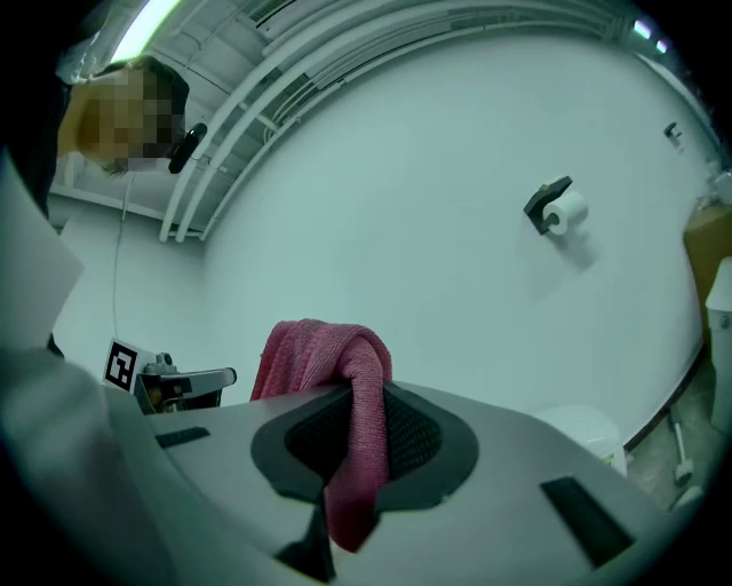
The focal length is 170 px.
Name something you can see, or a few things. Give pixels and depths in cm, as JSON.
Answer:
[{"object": "pink cloth", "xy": [367, 414], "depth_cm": 8.9}]

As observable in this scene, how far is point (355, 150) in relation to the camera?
0.70m

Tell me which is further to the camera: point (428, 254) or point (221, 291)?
point (221, 291)

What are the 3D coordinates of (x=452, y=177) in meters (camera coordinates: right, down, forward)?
(0.297, -0.409, 0.502)

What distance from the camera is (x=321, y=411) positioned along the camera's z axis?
7.0 cm

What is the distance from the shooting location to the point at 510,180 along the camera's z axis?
414 mm

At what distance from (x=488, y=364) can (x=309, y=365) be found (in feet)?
1.73

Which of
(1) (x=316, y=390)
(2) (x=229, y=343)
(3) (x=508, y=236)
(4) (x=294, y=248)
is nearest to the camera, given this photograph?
(1) (x=316, y=390)

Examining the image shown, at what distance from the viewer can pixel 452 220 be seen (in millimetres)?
499

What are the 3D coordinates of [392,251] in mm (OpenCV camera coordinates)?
(87, -149, 578)

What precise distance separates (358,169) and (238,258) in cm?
99.3

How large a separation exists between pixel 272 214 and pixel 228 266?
1.963ft

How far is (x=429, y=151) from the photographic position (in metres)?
0.54

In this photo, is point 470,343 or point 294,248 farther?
point 294,248

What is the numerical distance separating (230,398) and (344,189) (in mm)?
1648

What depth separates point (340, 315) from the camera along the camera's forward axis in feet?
2.11

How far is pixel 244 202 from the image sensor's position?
1.13m

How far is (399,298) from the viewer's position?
0.56 m
